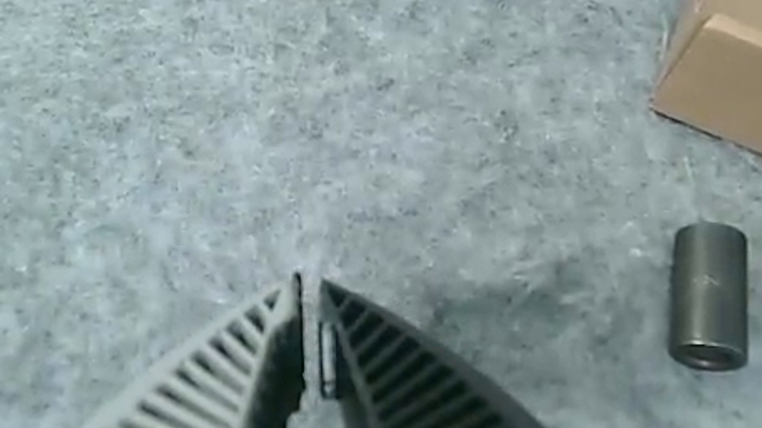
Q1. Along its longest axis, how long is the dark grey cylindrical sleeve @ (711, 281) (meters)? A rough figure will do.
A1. 0.04

